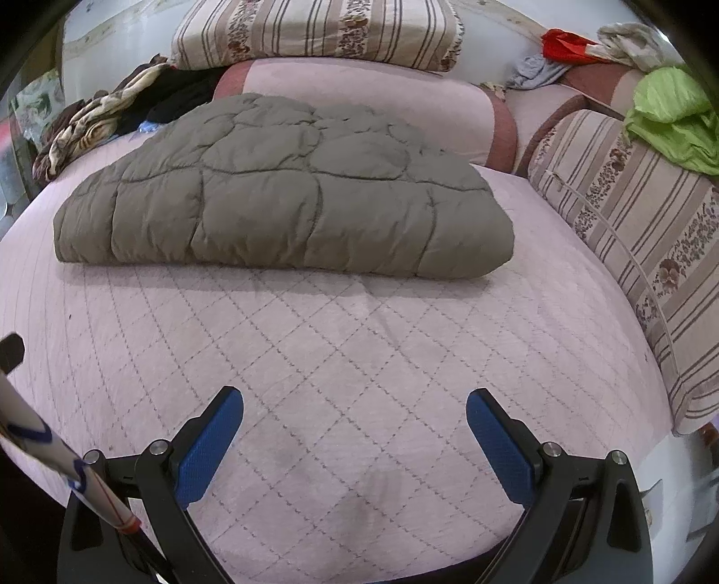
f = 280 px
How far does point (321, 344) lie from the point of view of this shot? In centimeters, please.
roughly 21.3cm
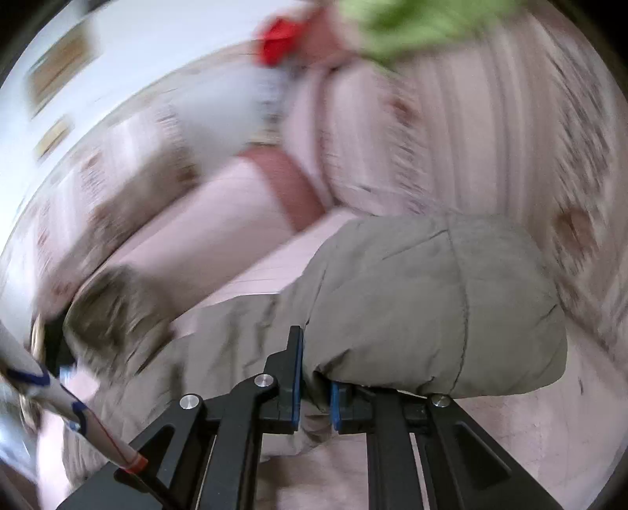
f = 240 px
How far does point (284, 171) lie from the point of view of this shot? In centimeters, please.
roughly 53.6cm
